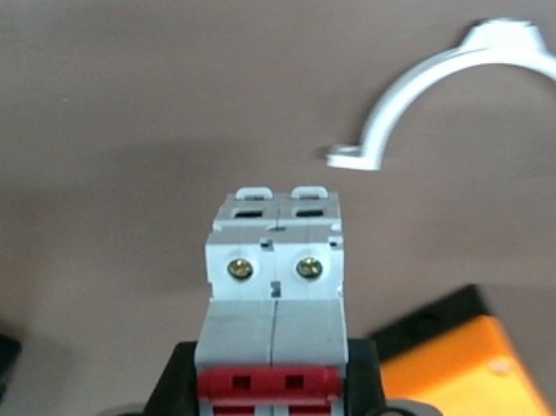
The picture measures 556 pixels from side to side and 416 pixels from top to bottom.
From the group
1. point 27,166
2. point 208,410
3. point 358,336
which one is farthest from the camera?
point 358,336

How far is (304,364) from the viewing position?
0.482 feet

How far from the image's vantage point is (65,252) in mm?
345

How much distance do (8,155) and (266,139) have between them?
13.5 centimetres

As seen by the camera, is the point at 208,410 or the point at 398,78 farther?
the point at 398,78

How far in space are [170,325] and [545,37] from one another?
0.824 feet

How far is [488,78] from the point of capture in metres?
0.285

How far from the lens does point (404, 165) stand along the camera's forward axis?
0.307 m

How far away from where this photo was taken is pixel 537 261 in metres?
0.323

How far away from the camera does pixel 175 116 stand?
30.7 cm

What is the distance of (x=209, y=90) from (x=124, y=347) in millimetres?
163

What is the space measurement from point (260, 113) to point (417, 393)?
0.502 ft

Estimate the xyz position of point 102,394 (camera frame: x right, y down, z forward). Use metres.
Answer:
(-0.104, 0.111, 0.384)

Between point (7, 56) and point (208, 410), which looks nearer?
point (208, 410)

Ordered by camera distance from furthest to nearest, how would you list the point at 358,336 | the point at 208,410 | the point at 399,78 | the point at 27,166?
the point at 358,336 > the point at 27,166 > the point at 399,78 > the point at 208,410

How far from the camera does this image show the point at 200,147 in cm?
31.3

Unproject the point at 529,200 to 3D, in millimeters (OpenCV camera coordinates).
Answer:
(130, -4, 309)

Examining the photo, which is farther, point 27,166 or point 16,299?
point 16,299

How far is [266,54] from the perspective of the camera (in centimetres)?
29.0

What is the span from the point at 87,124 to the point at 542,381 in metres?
0.290

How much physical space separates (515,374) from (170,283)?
0.184 metres

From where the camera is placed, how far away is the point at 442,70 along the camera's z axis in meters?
0.272

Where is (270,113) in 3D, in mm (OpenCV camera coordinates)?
(-4, -47, 302)
